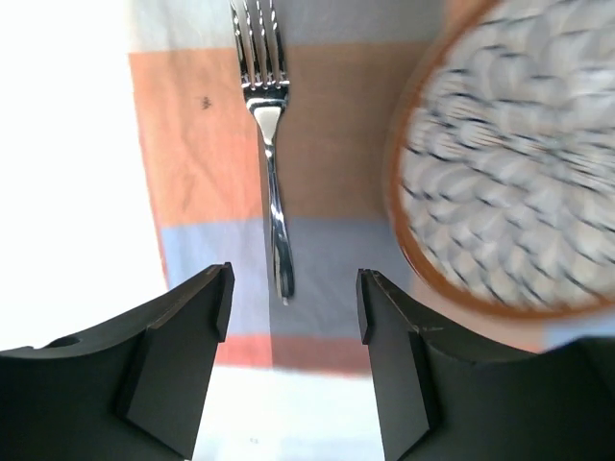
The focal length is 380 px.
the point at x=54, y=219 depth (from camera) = 26.4 cm.
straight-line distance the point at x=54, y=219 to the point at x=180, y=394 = 22.5 cm.
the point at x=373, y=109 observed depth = 21.5 cm.
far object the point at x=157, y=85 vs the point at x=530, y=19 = The point at x=157, y=85.
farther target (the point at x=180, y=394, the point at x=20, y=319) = The point at x=20, y=319.
